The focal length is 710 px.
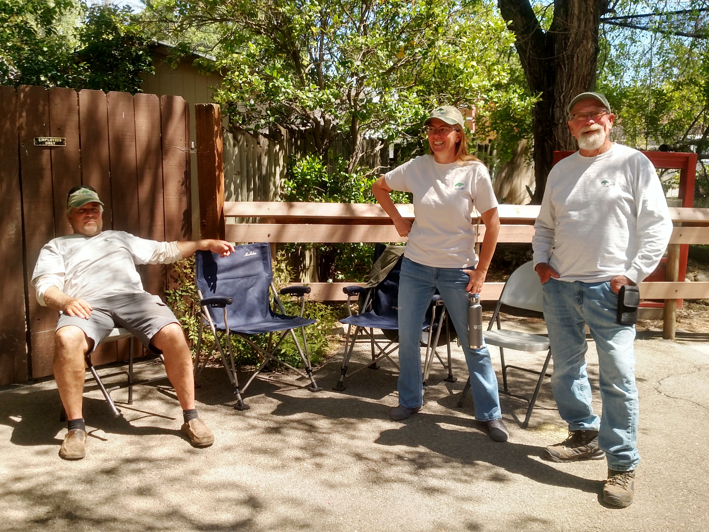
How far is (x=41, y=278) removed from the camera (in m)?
4.03

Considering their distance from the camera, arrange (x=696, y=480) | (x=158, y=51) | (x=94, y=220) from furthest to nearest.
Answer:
(x=158, y=51) > (x=94, y=220) > (x=696, y=480)

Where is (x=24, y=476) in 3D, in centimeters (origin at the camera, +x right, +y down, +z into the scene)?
(-159, 101, 339)

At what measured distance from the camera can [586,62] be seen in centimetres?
779

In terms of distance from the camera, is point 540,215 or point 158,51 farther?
point 158,51

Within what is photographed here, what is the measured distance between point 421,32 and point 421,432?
430 cm

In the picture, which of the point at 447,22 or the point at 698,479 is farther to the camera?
the point at 447,22

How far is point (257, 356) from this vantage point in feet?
17.6

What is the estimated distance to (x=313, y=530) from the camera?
9.75 ft

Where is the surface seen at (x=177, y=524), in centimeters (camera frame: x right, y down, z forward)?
(-75, 109, 298)

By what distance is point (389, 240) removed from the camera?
6.01 m

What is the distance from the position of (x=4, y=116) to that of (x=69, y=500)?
8.70 ft

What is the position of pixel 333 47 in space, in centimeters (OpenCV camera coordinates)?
(-21, -220, 713)

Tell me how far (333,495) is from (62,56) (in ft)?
35.8

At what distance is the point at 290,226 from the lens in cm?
579

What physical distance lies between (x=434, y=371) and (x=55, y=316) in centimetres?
278

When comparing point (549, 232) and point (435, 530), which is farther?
point (549, 232)

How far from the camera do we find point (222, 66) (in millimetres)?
7499

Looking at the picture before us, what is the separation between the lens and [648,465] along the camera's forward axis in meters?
3.72

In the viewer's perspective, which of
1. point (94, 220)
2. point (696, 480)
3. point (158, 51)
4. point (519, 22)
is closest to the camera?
point (696, 480)

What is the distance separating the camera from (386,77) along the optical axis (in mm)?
7085

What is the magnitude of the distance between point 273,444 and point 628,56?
9450mm

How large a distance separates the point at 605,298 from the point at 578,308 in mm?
172
